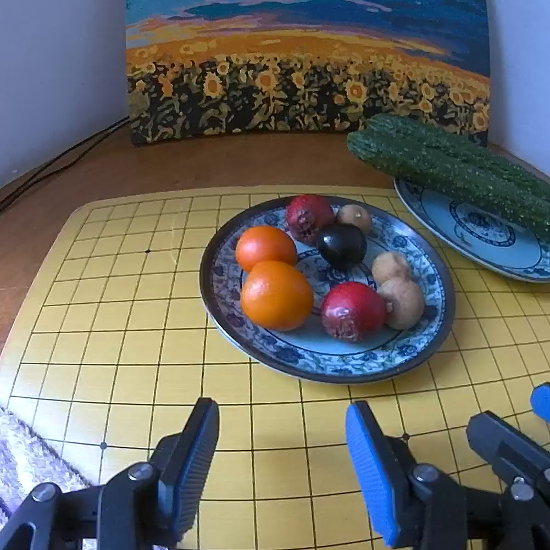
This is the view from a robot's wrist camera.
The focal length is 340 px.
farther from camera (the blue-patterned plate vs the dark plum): The dark plum.
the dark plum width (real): 3.0 centimeters.
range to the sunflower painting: 29.7 centimeters.
